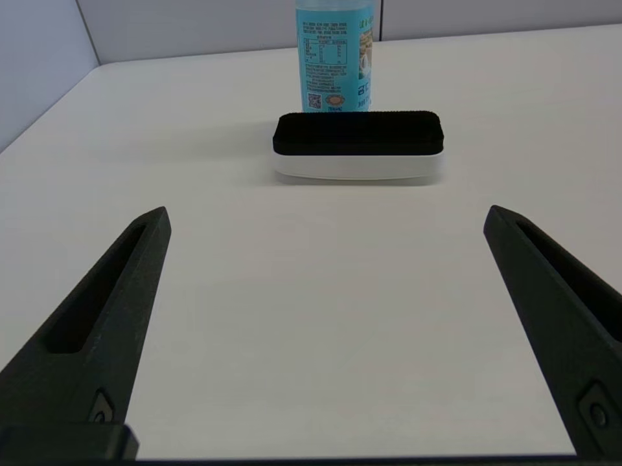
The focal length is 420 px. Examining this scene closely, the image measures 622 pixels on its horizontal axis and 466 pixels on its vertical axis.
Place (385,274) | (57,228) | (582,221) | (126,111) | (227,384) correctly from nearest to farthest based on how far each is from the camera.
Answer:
1. (227,384)
2. (385,274)
3. (582,221)
4. (57,228)
5. (126,111)

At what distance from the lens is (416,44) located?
1.873 ft

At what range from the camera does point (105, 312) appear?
7.8 centimetres

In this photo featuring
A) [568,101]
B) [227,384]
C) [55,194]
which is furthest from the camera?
[568,101]

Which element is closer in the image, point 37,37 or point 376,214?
point 376,214

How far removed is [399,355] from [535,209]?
15.6 centimetres

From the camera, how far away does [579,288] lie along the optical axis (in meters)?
0.090

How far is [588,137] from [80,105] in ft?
1.727

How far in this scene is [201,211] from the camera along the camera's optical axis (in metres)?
0.310

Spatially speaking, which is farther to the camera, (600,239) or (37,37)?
(37,37)

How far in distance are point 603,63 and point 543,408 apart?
46.0cm

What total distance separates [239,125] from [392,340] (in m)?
0.282

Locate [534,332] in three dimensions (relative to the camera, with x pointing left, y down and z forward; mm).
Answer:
(-52, 24, 99)

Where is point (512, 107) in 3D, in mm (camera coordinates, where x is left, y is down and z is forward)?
(-195, -121, 408)

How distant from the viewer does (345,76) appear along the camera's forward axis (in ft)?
1.117

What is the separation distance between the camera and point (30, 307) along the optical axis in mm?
246

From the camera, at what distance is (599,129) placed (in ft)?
1.203

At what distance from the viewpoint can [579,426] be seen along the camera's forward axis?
8.1 centimetres

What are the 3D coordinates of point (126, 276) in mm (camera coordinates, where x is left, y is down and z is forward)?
(40, 9, 89)

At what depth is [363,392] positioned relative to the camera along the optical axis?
194mm

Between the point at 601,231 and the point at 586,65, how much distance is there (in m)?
0.306

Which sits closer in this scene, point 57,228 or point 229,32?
point 57,228

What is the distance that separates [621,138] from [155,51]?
1.863 ft
